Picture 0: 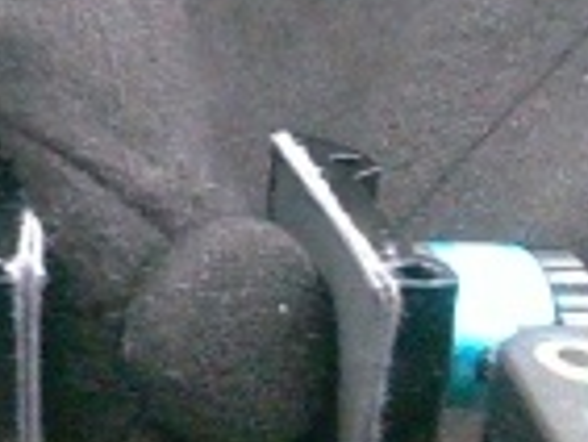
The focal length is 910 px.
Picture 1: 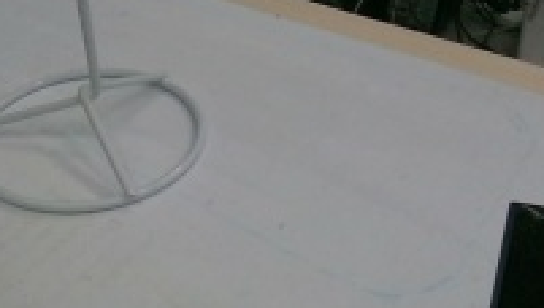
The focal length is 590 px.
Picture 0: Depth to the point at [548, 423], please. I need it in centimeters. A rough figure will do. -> 7
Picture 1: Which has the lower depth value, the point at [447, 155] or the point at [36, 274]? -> point at [36, 274]
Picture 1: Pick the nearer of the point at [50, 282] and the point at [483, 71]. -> point at [50, 282]
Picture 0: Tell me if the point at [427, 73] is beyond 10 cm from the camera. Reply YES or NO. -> YES
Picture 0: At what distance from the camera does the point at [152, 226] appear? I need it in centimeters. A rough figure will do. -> 10
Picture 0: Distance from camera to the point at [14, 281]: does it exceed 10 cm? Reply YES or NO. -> NO
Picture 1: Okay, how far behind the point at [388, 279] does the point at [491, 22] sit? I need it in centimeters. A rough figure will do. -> 164
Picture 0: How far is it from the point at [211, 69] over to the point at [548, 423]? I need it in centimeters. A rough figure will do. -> 11
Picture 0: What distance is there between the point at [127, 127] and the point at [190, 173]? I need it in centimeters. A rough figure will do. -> 1
